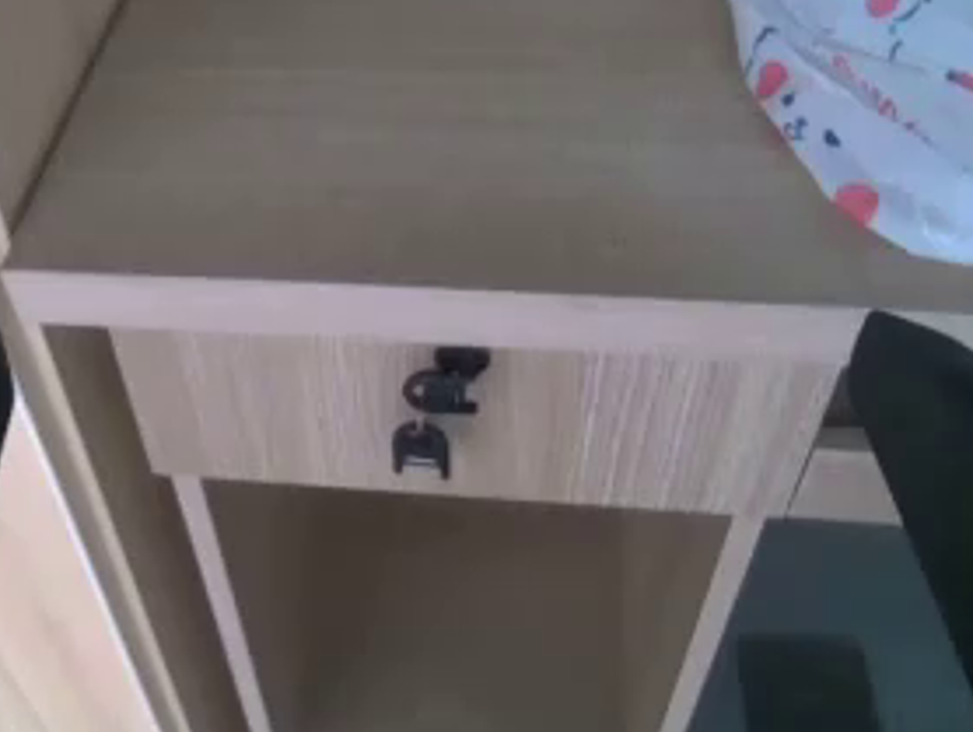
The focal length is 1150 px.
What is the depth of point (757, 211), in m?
0.436
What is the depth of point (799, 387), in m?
0.450
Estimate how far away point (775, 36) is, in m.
0.447
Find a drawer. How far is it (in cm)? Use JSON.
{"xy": [610, 429], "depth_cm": 48.3}
